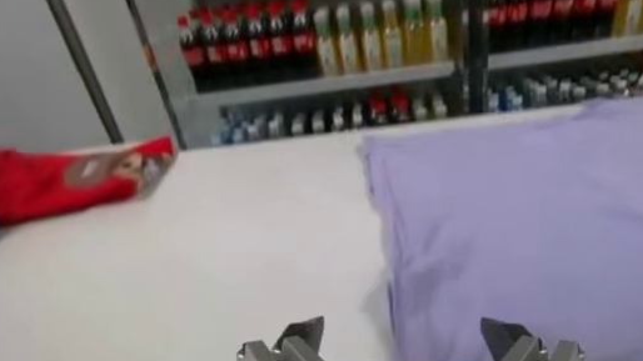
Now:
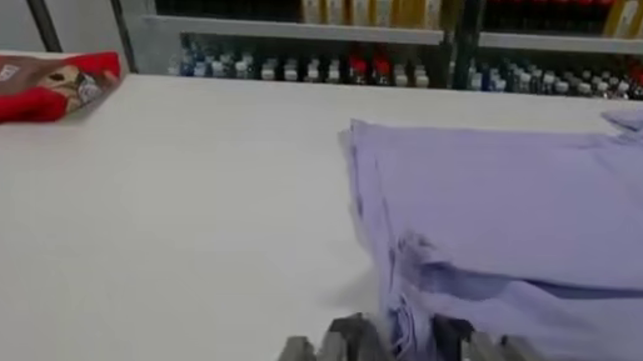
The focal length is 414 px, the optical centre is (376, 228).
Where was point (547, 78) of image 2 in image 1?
[563, 86]
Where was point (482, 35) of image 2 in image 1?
[490, 58]
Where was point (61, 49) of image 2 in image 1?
[123, 138]
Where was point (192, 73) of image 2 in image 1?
[231, 139]
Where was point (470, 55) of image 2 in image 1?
[483, 78]
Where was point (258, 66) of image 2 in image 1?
[288, 123]
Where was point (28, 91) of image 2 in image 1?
[106, 180]
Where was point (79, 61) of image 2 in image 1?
[142, 149]
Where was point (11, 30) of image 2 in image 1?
[84, 128]
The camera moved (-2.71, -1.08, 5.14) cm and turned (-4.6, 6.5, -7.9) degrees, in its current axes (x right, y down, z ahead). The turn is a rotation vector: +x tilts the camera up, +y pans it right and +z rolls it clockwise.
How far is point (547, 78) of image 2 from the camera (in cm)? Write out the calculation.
In image 1: (563, 86)
Lens distortion: small
Without the rotation = (563, 86) rotated by (4.6, -6.5, 7.9) degrees = (533, 79)
Parallax in x = 533 − 547 = -14 px
Pixels from centre = 533 − 376 = 157 px
Depth = (focal length × move right − pixels from centre × move ahead) / parallax = (414 × (-2.71) − 157 × 5.14) / (-14) = (-1121.94 − 806.98) / (-14) = -1928.92 / (-14) = 137.8 cm
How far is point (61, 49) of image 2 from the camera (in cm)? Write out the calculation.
In image 1: (123, 138)
Lens distortion: small
Without the rotation = (123, 138) rotated by (4.6, -6.5, 7.9) degrees = (65, 52)
Parallax in x = 65 − 61 = 4 px, too small to triangulate
Depth ≈ 178.4 cm
